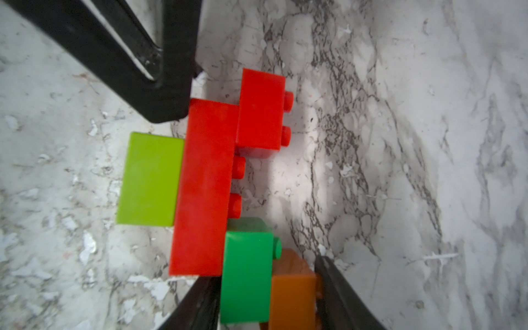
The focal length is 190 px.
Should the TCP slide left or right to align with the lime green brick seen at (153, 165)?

Aligning the TCP with the lime green brick seen at (153, 165) requires a shift to the left.

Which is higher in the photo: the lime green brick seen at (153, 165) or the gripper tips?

In the photo, the lime green brick seen at (153, 165) appears higher than the gripper tips.

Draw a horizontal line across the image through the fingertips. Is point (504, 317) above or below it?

Point (504, 317) appears below the fingertips in the image.

